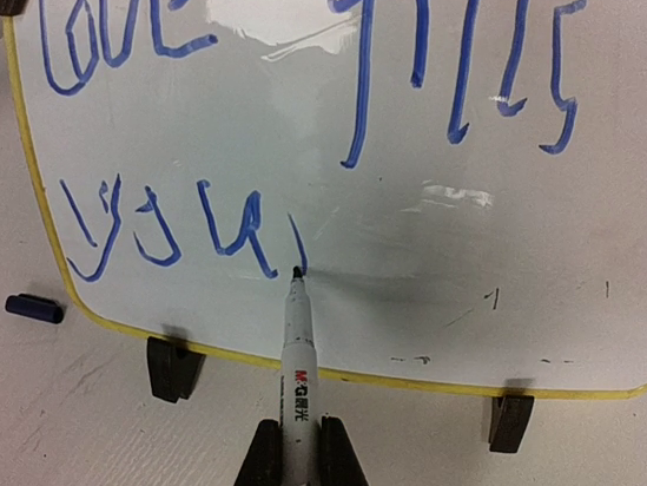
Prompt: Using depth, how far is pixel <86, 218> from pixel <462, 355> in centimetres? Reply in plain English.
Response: About 16.5 centimeters apart.

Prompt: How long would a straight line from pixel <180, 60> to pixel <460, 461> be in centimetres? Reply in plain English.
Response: Roughly 20.0 centimeters in a straight line.

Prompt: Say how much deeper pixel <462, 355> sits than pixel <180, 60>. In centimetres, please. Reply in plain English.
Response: I'd say 4.9 centimeters.

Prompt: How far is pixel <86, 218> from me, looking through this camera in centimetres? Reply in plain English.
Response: It's roughly 14.7 centimeters from the lens.

